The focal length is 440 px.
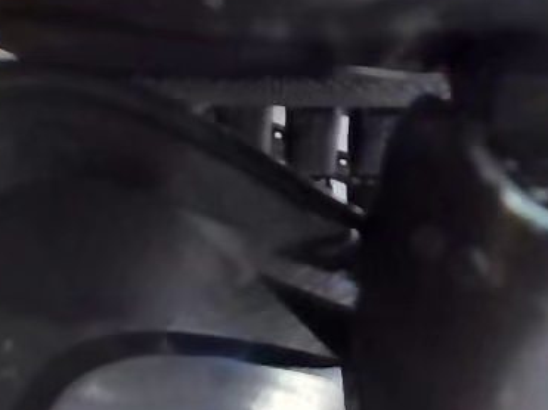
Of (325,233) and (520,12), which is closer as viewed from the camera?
(520,12)

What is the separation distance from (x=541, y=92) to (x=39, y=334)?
7.7 cm

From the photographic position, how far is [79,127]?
63 mm

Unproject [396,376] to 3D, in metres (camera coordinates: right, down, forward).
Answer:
(0.017, 0.024, 0.061)

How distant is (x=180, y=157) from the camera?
0.066 meters

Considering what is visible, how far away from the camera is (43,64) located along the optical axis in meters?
0.060

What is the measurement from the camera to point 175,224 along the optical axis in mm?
69

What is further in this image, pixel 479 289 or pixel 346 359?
pixel 346 359

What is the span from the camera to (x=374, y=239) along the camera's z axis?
0.204ft

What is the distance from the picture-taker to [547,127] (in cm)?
4.7

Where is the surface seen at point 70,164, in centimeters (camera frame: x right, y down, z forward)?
(-3.0, -0.6, 6.5)

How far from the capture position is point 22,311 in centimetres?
6.9

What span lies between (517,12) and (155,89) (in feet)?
0.163

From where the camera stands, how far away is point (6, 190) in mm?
65

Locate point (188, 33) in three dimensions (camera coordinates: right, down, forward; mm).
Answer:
(-10, -21, 53)

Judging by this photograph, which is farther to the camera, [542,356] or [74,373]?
[74,373]

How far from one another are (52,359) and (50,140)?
0.115 ft

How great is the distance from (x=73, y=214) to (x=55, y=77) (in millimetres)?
20

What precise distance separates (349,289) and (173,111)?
0.039 m

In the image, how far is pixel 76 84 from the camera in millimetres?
62
